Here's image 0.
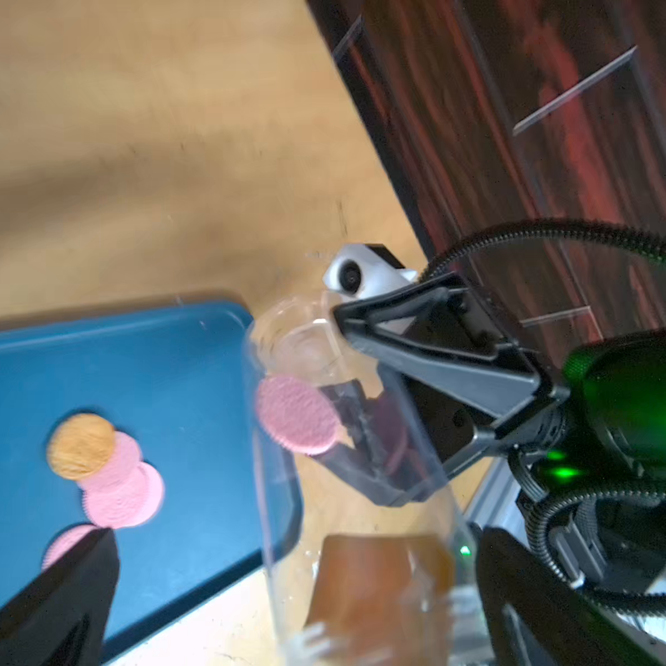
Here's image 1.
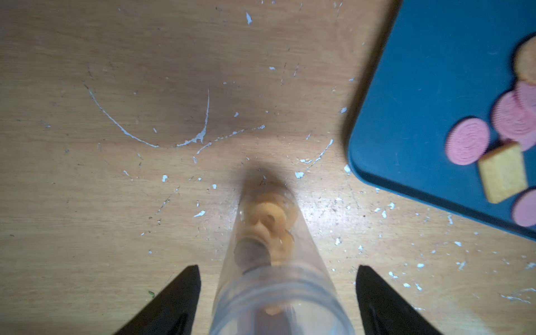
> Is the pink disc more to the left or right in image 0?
left
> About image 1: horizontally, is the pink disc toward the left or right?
right
